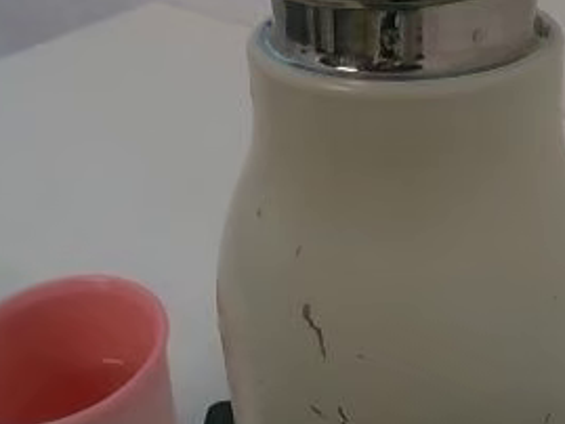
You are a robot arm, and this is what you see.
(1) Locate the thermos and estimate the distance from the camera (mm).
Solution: (x=414, y=292), 116 mm
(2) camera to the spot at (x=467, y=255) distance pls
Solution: 114 mm.
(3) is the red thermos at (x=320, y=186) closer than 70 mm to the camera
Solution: This photo doesn't show any red thermos.
